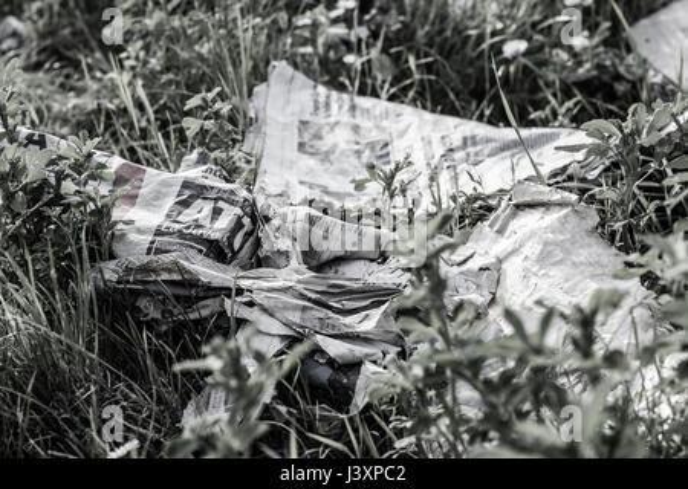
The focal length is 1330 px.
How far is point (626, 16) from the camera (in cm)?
197.9
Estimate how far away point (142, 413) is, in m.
1.372
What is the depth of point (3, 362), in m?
1.393
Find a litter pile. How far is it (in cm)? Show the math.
Position in the image: (356, 233)
Endpoints: (26, 145), (618, 255)
Size in the image = sqrt((618 - 26)**2 + (255 - 145)**2) = 602 px
Actual size ~ 68.0 cm
Distance = focal length * actual size / size in the image = 1330 * 68.0 / 602 = 150.2 cm
